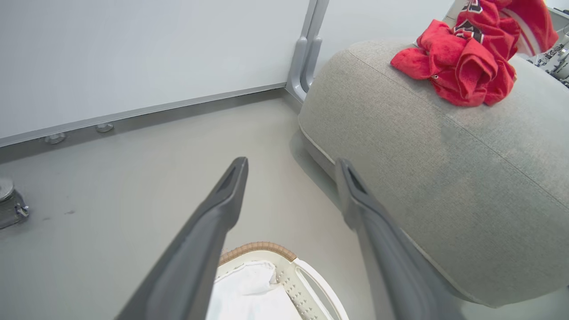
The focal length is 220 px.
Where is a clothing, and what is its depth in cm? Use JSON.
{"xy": [463, 54], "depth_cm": 29.6}
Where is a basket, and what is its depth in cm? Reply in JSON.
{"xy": [255, 251], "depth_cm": 31.3}
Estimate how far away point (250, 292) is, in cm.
34.2
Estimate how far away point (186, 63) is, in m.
0.513
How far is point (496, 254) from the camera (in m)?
0.313
